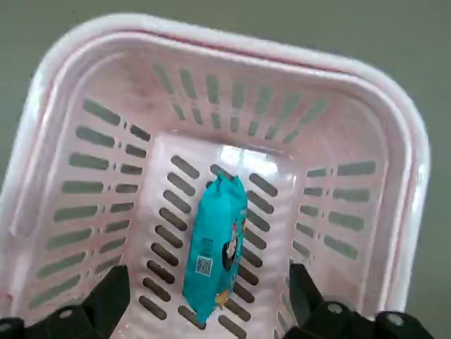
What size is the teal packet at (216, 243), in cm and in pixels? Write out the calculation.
Actual span ≈ 12.3 cm
Edges: (203, 322), (228, 178)
Apparent span = √((228 - 203)² + (322 - 178)²) = 146 px
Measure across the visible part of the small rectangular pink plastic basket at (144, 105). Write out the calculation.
Actual span ≈ 19.7 cm
Edges: (11, 155), (418, 230)
Apparent span = √((418 - 11)² + (230 - 155)²) = 414 px
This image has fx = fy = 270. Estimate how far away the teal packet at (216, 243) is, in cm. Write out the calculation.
Distance from the camera = focal length × actual span / apparent span = 270 × 12.3 / 146 = 22.7 cm
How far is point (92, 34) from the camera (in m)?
0.14
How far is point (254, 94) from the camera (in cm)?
16.8
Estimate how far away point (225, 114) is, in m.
0.22
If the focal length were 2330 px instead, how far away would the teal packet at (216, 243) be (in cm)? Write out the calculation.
Distance from the camera = focal length × actual span / apparent span = 2330 × 12.3 / 146 = 196.3 cm
